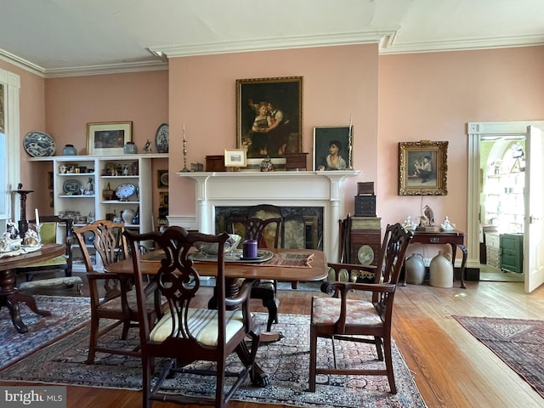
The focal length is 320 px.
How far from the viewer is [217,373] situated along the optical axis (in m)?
1.55

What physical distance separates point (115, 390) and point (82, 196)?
368cm

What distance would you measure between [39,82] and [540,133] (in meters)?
7.12

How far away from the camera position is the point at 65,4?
3.28 metres

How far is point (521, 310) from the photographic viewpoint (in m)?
3.18

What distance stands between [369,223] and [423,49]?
2490 millimetres

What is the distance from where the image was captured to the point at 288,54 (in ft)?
13.6

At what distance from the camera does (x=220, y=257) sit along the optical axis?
1403 mm

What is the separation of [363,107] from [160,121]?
9.74 feet

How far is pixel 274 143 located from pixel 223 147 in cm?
71

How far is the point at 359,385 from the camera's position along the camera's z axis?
192 centimetres

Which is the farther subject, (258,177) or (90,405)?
(258,177)

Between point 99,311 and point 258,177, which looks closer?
point 99,311

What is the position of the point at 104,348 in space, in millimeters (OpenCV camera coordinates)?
(-1087, 943, 2057)

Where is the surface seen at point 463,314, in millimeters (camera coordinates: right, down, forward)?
(1860, 1068, 3066)

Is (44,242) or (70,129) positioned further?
(70,129)

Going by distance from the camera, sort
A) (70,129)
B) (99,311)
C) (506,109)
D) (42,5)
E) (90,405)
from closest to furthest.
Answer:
(90,405)
(99,311)
(42,5)
(506,109)
(70,129)

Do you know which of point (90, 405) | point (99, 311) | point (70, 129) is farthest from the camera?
point (70, 129)

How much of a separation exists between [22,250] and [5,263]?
33 cm

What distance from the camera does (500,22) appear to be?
370 cm

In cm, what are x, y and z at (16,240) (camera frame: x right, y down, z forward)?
(-226, 32, 279)

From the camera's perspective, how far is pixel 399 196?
435 cm

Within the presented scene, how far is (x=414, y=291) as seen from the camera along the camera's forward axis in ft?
12.4
